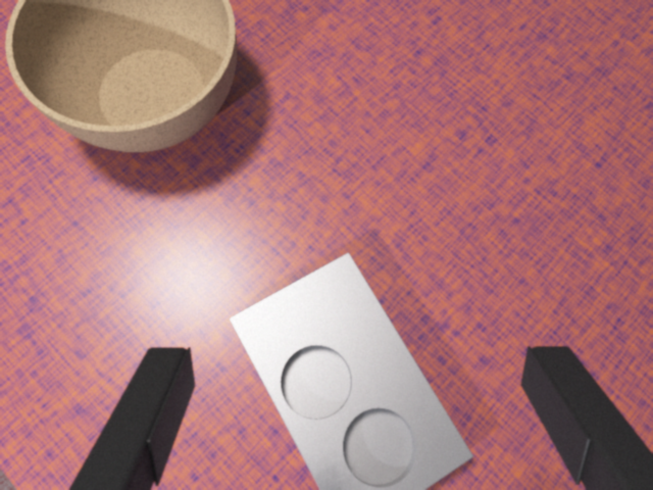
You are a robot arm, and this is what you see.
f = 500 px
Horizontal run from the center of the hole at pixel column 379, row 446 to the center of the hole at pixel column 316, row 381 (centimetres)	5.7
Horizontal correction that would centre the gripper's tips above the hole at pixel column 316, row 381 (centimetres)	0.7
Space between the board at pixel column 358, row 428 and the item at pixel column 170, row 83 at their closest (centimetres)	12.3
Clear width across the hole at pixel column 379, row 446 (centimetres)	4.7
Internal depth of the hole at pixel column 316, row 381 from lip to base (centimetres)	1.1
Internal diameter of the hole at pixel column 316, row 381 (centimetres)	4.7
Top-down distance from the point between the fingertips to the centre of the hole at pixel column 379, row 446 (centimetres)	5.2
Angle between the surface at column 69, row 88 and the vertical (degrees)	36
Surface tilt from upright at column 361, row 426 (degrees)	90
